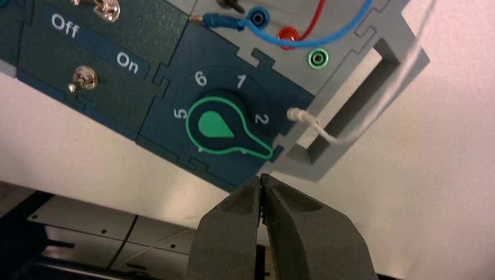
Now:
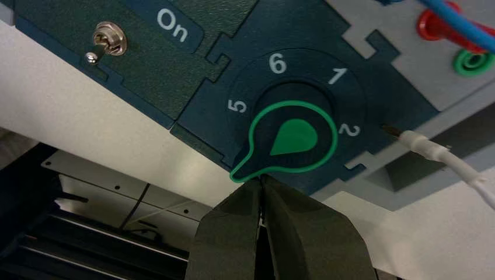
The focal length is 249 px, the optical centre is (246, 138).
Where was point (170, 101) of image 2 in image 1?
[132, 117]
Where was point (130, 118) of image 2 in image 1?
[109, 151]
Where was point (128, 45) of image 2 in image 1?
[98, 80]
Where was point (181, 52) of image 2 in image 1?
[135, 80]
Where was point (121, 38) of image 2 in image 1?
[93, 76]
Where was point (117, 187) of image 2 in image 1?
[103, 231]
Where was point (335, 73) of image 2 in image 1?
[240, 79]
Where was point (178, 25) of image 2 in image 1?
[131, 62]
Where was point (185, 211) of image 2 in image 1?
[172, 246]
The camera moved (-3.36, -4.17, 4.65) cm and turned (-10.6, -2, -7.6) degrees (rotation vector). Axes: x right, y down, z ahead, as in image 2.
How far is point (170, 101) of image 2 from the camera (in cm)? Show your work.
Same point in image 1: (132, 117)
Lens distortion: small
Without the rotation = (132, 117) rotated by (10.6, 2, 7.6) degrees = (145, 55)
Disparity in y = 55 - 101 = -46 px
Pixels from centre = 55 - 138 = -83 px
Depth = (focal length · move down - pixels from centre · move ahead) / disparity = (249 · (-4.17) - (-83) · 4.65) / (-46) = (-1038.33 - (-385.95)) / (-46) = -652.38 / (-46) = 14.2 cm
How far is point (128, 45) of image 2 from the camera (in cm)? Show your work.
Same point in image 1: (98, 80)
Lens distortion: small
Without the rotation = (98, 80) rotated by (10.6, 2, 7.6) degrees = (112, 10)
Disparity in y = 10 - 45 = -35 px
Pixels from centre = 10 - 138 = -128 px
Depth = (focal length · move down - pixels from centre · move ahead) / disparity = (249 · (-4.17) - (-128) · 4.65) / (-35) = (-1038.33 - (-595.2)) / (-35) = -443.13 / (-35) = 12.7 cm
